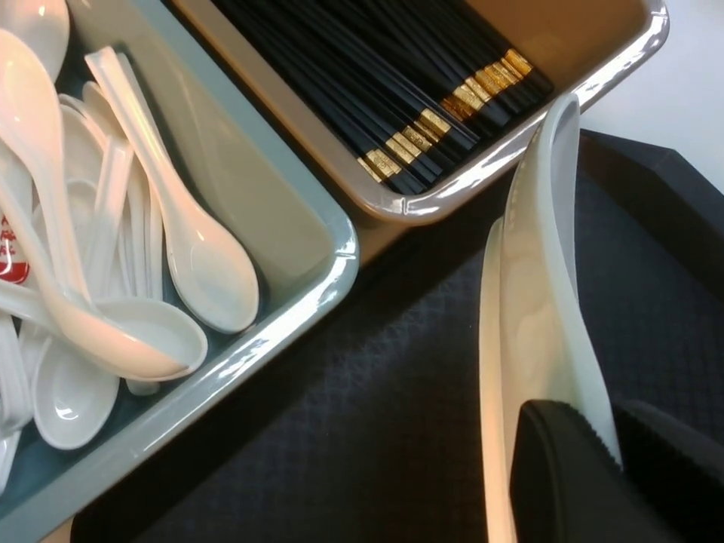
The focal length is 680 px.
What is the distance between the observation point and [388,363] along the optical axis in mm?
377

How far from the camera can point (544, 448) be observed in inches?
4.02

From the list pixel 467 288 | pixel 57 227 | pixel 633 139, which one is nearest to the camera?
pixel 57 227

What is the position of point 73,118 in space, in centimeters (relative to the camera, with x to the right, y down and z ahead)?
(-15.2, -8.1, 35.2)

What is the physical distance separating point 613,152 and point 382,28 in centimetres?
16.9

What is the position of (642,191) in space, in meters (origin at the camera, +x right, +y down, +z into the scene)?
(0.175, -0.050, 0.442)

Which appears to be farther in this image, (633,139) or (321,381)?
(633,139)

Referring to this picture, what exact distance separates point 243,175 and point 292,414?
4.99 inches

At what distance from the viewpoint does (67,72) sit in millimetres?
379

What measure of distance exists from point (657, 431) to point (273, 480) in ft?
0.87

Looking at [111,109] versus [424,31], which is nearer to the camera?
[111,109]

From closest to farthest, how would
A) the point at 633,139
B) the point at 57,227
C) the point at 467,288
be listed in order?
the point at 57,227 → the point at 467,288 → the point at 633,139

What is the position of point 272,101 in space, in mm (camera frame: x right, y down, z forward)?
(-43, -82, 328)

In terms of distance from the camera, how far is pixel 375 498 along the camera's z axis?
0.35m

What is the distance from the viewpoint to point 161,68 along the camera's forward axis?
1.117ft

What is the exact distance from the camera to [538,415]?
0.362 ft

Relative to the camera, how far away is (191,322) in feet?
1.08

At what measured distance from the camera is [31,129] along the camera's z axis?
34.1 cm

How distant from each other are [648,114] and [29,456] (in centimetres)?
44.4

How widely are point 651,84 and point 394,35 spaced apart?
0.626 feet

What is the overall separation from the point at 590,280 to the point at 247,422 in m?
0.22

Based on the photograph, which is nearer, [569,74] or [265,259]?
[265,259]

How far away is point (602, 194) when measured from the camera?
0.45 m
